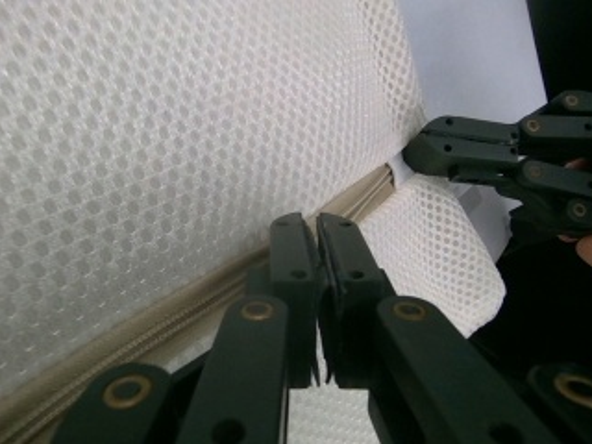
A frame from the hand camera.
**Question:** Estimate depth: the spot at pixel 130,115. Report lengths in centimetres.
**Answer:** 9.3

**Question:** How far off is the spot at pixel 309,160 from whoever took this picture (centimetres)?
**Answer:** 13.2

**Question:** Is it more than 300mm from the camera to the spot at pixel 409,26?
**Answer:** nope

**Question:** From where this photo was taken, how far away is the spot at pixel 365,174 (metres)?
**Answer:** 0.152

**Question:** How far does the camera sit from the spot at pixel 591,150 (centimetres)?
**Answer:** 17.1

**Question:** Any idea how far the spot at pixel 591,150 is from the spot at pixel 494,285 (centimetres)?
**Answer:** 6.7

